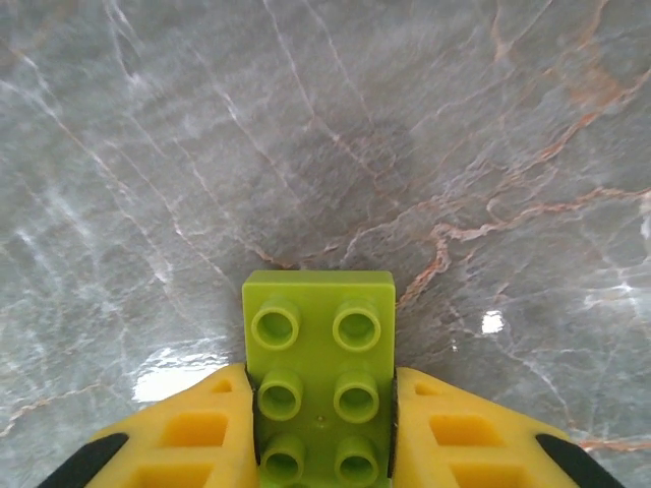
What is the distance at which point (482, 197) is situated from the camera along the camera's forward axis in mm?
92

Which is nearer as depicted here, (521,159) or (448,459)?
(448,459)

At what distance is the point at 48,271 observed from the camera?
10.0cm

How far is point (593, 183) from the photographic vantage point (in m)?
0.091

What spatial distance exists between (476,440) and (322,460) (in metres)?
0.035

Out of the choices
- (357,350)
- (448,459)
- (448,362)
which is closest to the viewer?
(448,459)

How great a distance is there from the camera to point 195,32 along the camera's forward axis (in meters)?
0.089

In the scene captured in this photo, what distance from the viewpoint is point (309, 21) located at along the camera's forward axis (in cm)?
8.7

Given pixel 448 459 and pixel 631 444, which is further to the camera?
pixel 631 444

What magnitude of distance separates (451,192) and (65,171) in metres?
0.092

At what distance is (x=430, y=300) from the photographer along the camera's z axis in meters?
0.097

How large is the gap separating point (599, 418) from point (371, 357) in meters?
0.066

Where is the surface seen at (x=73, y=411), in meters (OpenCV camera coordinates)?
(-0.069, 0.046, 0.106)

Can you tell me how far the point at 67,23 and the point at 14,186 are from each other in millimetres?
41

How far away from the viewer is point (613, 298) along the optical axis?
0.095 meters

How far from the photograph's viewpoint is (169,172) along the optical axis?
0.310ft

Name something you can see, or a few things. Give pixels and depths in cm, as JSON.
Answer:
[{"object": "yellow-green lego brick", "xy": [318, 305], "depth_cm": 8.2}]

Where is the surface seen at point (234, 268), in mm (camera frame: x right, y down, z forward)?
(-23, 7, 98)
